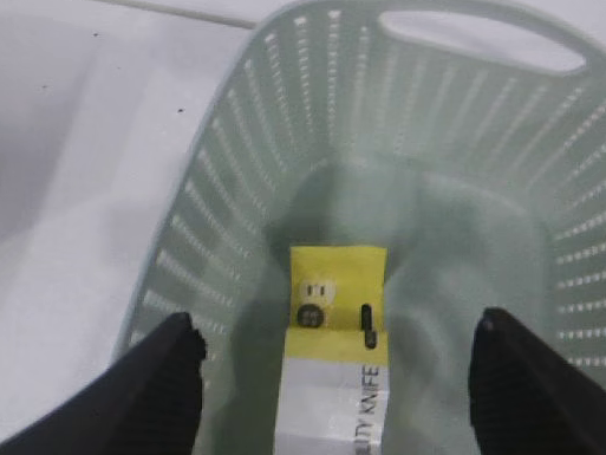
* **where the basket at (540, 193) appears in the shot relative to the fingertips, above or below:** above
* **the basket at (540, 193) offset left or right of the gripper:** right 0.09 metres
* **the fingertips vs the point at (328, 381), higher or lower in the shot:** higher
